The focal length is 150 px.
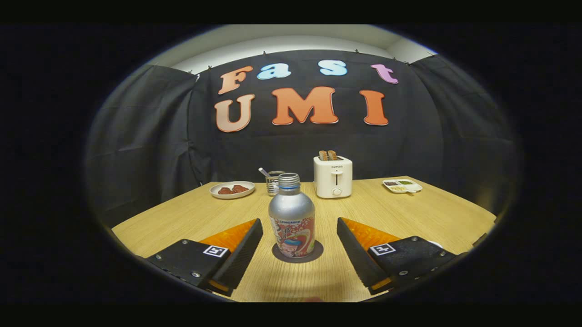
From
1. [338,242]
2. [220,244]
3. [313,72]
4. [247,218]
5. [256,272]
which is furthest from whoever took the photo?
[313,72]

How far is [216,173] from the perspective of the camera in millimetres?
823

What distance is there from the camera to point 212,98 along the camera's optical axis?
72.8cm

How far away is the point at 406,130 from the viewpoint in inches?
24.37

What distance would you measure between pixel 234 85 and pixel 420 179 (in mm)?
1295

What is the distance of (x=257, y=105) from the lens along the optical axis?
2.319 ft

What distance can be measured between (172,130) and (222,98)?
0.413 metres

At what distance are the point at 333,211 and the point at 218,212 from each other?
1.078 feet

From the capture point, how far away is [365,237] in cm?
9.6

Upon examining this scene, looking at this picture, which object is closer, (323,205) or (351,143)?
(323,205)

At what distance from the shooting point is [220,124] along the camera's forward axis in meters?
0.755

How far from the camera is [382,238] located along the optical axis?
0.296 ft

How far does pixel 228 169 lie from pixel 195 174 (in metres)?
0.272

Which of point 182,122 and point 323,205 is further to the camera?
point 182,122

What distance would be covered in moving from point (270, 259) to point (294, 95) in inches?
30.29

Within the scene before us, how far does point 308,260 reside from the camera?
0.198 meters

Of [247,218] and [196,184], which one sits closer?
[247,218]

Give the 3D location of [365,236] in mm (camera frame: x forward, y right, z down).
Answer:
(98, 58, 61)

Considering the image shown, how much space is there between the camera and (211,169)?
0.824m

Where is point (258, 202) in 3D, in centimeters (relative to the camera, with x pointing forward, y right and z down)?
(46.8, -11.7, 12.5)

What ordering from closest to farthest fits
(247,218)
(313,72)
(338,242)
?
(338,242), (247,218), (313,72)

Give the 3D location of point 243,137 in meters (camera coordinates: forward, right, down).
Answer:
(0.751, -0.267, -0.195)

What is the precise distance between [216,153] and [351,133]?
0.755 meters
